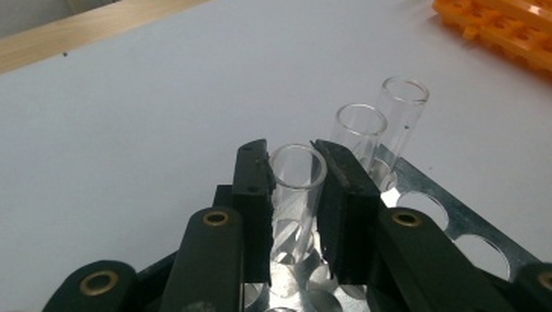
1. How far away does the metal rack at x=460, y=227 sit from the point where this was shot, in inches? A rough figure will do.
I'd say 8 in.
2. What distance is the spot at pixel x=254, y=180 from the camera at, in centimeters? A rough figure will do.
Somewhere near 8 cm.
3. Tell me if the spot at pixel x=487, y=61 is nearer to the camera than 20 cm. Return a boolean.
False
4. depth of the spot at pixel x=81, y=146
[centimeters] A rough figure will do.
About 23 cm from the camera.
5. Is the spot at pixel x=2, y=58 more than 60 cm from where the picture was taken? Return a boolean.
False
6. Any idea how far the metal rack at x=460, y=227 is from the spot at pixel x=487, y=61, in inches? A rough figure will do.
About 7 in.
